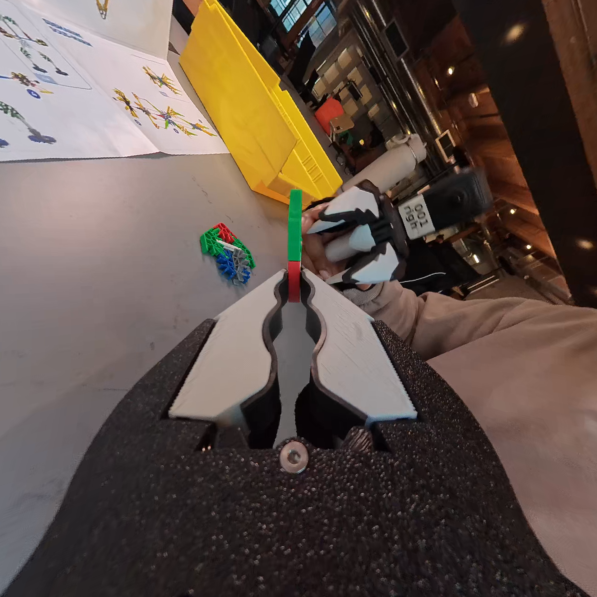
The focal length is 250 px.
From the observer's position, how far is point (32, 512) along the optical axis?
0.092 meters

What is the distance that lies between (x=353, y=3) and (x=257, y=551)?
752.3 cm

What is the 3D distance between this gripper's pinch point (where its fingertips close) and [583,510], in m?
0.285

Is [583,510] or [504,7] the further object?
[504,7]

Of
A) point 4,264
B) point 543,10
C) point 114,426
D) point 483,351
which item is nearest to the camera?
point 114,426

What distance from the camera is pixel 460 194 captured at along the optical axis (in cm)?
23.6

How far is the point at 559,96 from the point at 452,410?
458.9cm

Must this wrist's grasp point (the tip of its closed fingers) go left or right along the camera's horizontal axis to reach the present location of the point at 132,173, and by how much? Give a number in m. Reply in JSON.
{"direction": "left", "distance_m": 0.144}

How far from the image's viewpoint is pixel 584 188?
321.2 cm

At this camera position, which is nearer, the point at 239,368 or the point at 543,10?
the point at 239,368

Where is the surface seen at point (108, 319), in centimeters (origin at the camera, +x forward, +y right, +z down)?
(14.5, -11.0, 1.2)

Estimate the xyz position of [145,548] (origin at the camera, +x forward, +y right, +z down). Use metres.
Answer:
(0.040, -0.025, 0.040)

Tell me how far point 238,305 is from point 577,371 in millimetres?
366

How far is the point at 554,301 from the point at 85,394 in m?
7.111

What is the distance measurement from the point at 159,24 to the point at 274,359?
483 mm

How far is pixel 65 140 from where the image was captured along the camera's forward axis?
181mm

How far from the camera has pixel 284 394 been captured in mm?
227

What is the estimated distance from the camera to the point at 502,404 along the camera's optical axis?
271mm

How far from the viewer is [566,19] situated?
8.170 feet

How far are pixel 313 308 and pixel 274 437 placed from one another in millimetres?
140

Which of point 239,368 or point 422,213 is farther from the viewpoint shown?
point 422,213

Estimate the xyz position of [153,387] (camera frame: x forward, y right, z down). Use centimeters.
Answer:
(7.1, -4.1, 2.5)

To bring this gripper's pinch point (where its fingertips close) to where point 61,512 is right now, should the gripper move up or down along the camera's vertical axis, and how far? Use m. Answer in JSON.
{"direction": "down", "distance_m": 0.055}

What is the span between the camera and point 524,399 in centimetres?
26.6

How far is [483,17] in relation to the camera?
8.629 ft

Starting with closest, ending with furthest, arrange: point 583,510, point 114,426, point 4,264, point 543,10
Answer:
point 114,426, point 4,264, point 583,510, point 543,10

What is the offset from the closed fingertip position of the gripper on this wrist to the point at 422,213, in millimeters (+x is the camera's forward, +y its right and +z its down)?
(116, 133, -77)
